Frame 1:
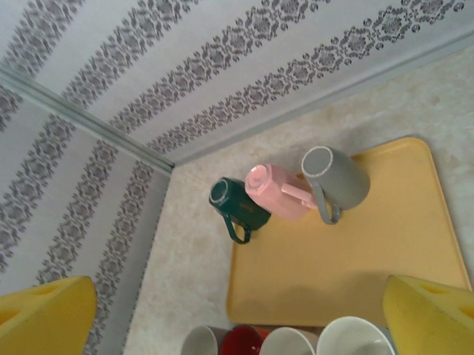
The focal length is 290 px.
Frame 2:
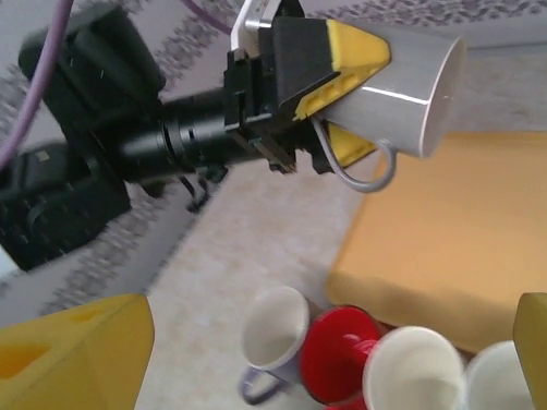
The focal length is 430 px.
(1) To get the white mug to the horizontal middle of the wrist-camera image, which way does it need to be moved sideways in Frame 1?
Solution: left
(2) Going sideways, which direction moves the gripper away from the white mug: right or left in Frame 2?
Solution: left
